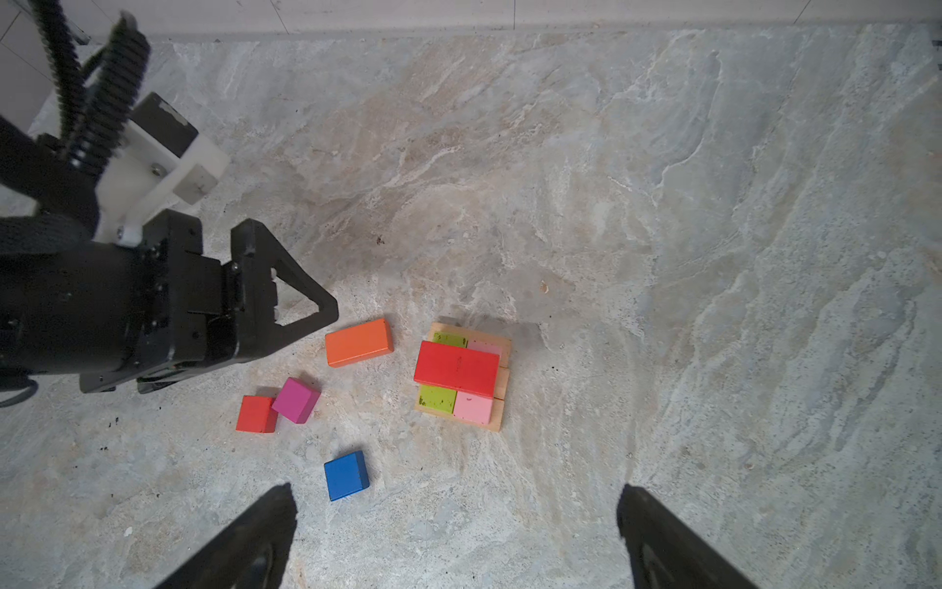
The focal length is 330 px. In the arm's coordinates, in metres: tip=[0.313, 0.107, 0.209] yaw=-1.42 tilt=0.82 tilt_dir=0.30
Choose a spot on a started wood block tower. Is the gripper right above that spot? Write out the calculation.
Started wood block tower: pixel (462, 366)
Going straight down, the gripper lands at: (488, 464)
Gap right in the picture ≈ -0.012 m
Gap up in the picture ≈ 0.066 m
Picture right, in the arm's axes = (cos(yaw), sin(yaw)) = (cos(-1.42), sin(-1.42)) = (0.150, -0.989)
Picture up, in the arm's axes = (-sin(yaw), cos(yaw)) = (0.989, 0.150)
Move = gap right · picture right + gap up · picture up = -0.012 · (0.150, -0.989) + 0.066 · (0.989, 0.150) = (0.063, 0.022) m
New position = tip + move = (0.313, 0.107) + (0.063, 0.022) = (0.376, 0.129) m
Distance to move = √(0.063² + 0.022²) = 0.067 m
Lined up (within 0.02 m)? 0.067 ≥ 0.02, so no
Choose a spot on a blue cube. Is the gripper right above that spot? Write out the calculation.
Blue cube: pixel (348, 479)
Going straight down, the gripper lands at: (488, 464)
Gap right in the picture ≈ -0.117 m
Gap up in the picture ≈ -0.010 m
Picture right, in the arm's axes = (cos(yaw), sin(yaw)) = (cos(-1.42), sin(-1.42)) = (0.150, -0.989)
Picture up, in the arm's axes = (-sin(yaw), cos(yaw)) = (0.989, 0.150)
Move = gap right · picture right + gap up · picture up = -0.117 · (0.150, -0.989) + (-0.010) · (0.989, 0.150) = (-0.027, 0.114) m
New position = tip + move = (0.313, 0.107) + (-0.027, 0.114) = (0.286, 0.221) m
Distance to move = √((-0.027)² + 0.114²) = 0.117 m
Lined up (within 0.02 m)? 0.117 ≥ 0.02, so no
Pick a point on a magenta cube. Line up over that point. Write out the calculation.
Magenta cube: pixel (296, 401)
Going straight down, the gripper lands at: (488, 464)
Gap right in the picture ≈ -0.172 m
Gap up in the picture ≈ 0.051 m
Picture right, in the arm's axes = (cos(yaw), sin(yaw)) = (cos(-1.42), sin(-1.42)) = (0.150, -0.989)
Picture up, in the arm's axes = (-sin(yaw), cos(yaw)) = (0.989, 0.150)
Move = gap right · picture right + gap up · picture up = -0.172 · (0.150, -0.989) + 0.051 · (0.989, 0.150) = (0.025, 0.178) m
New position = tip + move = (0.313, 0.107) + (0.025, 0.178) = (0.338, 0.285) m
Distance to move = √(0.025² + 0.178²) = 0.180 m
Lined up to begin with (within 0.02 m)? 0.180 ≥ 0.02, so no
